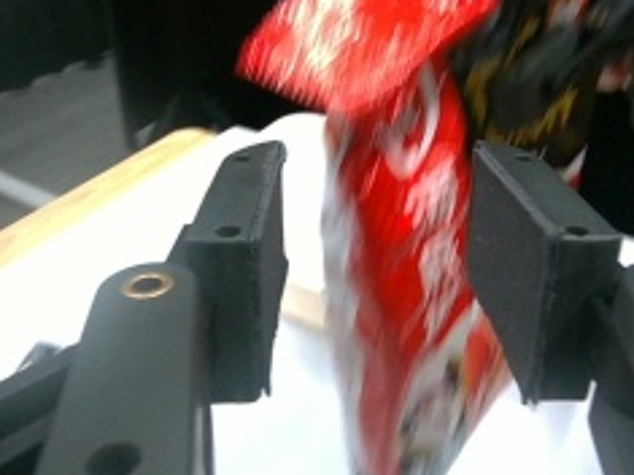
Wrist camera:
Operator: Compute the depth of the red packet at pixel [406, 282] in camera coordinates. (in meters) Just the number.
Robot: 0.174
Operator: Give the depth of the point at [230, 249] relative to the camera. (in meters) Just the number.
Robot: 0.080
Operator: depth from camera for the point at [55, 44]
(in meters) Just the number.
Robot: 2.357
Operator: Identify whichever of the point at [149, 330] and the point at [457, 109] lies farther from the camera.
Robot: point at [457, 109]
